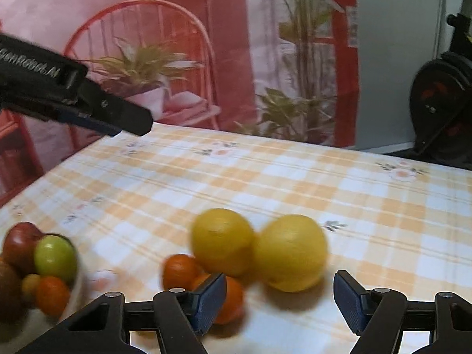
<question>Could you tell me the width of the yellow lemon near (291,248), in cm?</question>
<answer>About 5.3 centimetres across.</answer>
<question>Of the two, the yellow lemon near (291,248) and the exercise bike near (465,121), which one is farther back?</question>
<answer>The exercise bike, by depth.</answer>
<question>Could you work out the distance between the exercise bike near (465,121) and the yellow lemon near (291,248), in cm?</question>
<answer>Around 113.4 centimetres.</answer>
